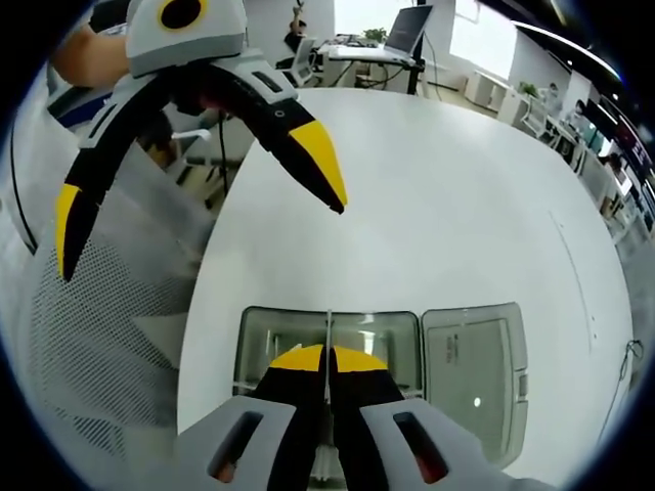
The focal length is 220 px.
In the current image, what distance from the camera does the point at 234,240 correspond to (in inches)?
8.47

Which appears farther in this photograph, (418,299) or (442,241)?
(442,241)

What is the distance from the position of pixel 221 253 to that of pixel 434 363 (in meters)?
0.217

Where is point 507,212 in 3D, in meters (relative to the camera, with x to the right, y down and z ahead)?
(0.268, -0.057, 0.239)

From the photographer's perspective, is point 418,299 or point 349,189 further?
point 349,189

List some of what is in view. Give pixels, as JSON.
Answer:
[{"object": "thin clear divider", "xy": [328, 325]}]

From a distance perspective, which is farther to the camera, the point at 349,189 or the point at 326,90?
the point at 326,90

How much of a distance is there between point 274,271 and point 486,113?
14.927 feet

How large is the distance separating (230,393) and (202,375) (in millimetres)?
31

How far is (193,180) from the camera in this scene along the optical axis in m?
1.422

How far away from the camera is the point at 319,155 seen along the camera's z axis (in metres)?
0.096

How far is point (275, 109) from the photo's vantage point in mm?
92

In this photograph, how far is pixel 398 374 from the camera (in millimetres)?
134

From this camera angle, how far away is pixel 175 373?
150mm

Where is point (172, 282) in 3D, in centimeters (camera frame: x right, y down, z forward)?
(-16.3, 3.4, 18.3)

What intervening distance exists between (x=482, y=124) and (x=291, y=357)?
70.0 centimetres

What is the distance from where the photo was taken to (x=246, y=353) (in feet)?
0.398

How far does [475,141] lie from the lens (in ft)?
1.150
